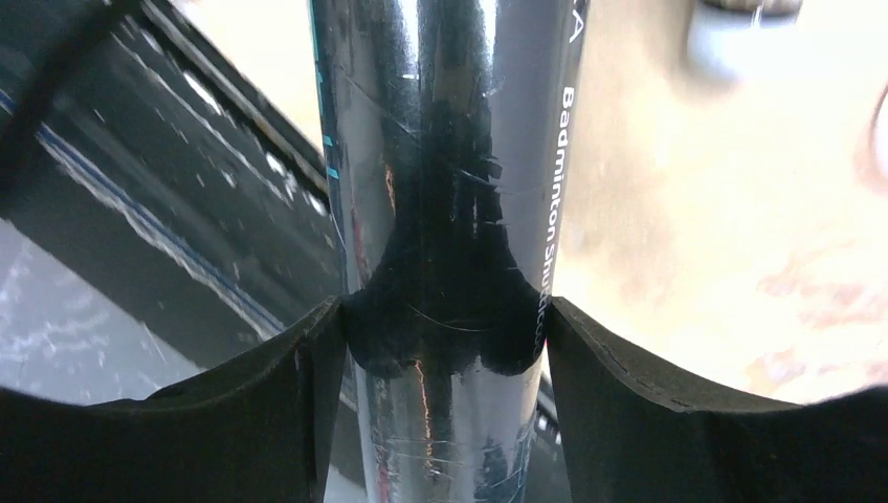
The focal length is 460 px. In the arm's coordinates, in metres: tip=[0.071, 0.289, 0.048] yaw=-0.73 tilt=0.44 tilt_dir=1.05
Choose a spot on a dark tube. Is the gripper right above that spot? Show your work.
Dark tube: at (448, 72)
Spot straight below the gripper: (447, 305)
Offset right in the picture ≈ 0.004 m
Offset up in the picture ≈ 0.073 m
Picture right, in the arm's axes = (cos(yaw), sin(yaw)) = (cos(-0.73), sin(-0.73)) = (0.745, -0.667)
Picture up, in the arm's axes = (-sin(yaw), cos(yaw)) = (0.667, 0.745)
Move = offset right × picture right + offset up × picture up = 0.004 × (0.745, -0.667) + 0.073 × (0.667, 0.745) = (0.052, 0.052) m
New position = tip + move = (0.071, 0.289) + (0.052, 0.052) = (0.123, 0.341) m
Length of the move = √(0.052² + 0.052²) = 0.074 m
Lined up (within 0.02 m)? 0.074 ≥ 0.02, so no
